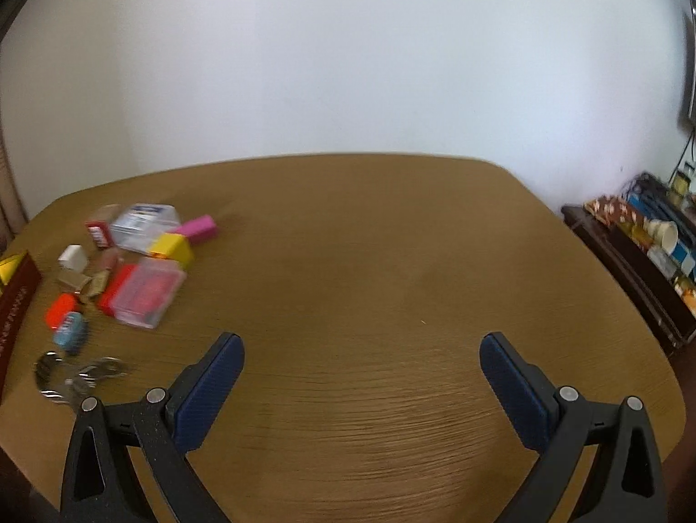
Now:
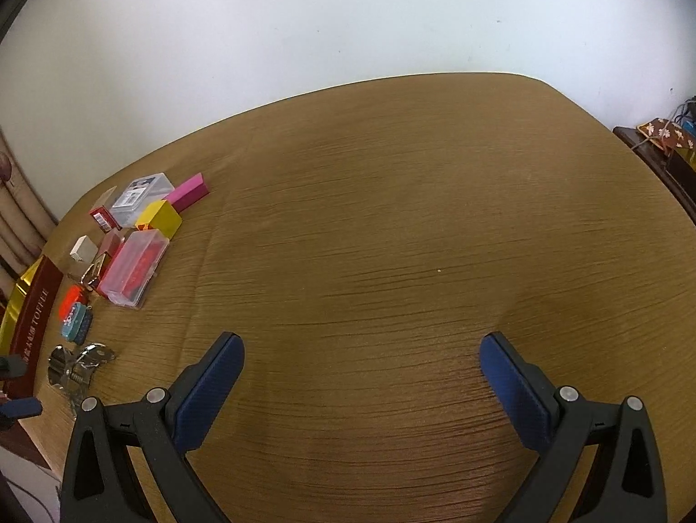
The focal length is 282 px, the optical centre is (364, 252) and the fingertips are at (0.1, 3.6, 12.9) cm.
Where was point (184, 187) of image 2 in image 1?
[193, 225]
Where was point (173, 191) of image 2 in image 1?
[181, 225]
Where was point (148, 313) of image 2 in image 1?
[165, 337]
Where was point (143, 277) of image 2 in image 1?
[160, 303]
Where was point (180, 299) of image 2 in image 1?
[200, 329]
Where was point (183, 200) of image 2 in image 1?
[195, 237]
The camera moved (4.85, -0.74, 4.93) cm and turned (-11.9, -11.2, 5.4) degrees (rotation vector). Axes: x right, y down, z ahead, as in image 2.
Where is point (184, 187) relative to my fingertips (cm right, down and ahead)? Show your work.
In image 1: (193, 225)
Lens distortion: too large to triangulate
Estimated depth ≈ 24.3 cm
Right of the camera ≈ -18.6 cm
Down from the camera ≈ -6.7 cm
From the fingertips = (right, down, depth) − fingertips = (-18.6, -6.7, 24.3) − (0.1, 3.6, 12.9) = (-18.7, -10.3, 11.4) cm
Would closing now pinch that exact spot? no
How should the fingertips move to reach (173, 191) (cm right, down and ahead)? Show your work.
In image 1: (181, 225)
Lens distortion: too large to triangulate
Estimated depth ≈ 24.6 cm
Right of the camera ≈ -20.5 cm
Down from the camera ≈ -6.6 cm
From the fingertips = (right, down, depth) − fingertips = (-20.5, -6.6, 24.6) − (0.1, 3.6, 12.9) = (-20.6, -10.2, 11.7) cm
Would closing now pinch that exact spot? no
